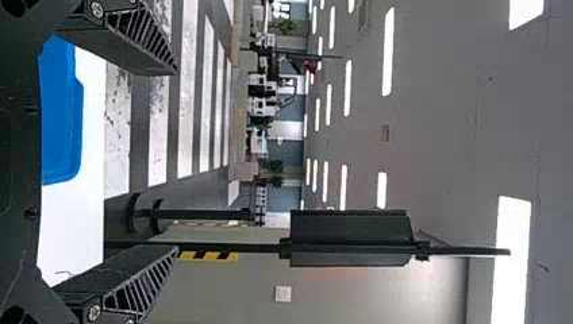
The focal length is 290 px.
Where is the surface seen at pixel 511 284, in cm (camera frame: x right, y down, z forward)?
(167.8, 92.8, 216.7)

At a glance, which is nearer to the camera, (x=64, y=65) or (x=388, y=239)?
(x=64, y=65)

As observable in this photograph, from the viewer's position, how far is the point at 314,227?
1667 mm

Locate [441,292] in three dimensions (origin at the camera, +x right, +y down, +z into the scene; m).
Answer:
(1.285, 1.103, 2.420)

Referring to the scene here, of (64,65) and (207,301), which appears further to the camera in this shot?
(207,301)

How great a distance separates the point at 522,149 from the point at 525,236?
0.650m

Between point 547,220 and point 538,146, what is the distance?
51.7 centimetres

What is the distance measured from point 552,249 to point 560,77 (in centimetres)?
113.9

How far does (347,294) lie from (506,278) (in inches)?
46.97

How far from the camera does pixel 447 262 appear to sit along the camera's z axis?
2448 mm

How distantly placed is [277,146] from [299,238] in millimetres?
8482

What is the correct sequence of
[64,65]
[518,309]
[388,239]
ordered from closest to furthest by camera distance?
[64,65] → [388,239] → [518,309]

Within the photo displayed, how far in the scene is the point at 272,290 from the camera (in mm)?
2326

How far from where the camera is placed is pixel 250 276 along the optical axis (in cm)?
233.5

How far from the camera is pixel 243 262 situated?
234.8 cm

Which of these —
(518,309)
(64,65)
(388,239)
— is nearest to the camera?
(64,65)

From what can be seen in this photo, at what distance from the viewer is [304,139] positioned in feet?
34.571

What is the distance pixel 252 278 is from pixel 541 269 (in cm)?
206.8

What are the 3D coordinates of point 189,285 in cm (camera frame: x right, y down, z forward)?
(-76.8, 99.1, 230.0)

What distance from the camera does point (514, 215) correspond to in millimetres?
2211

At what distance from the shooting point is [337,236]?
1.635 metres

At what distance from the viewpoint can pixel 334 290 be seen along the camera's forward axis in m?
2.359
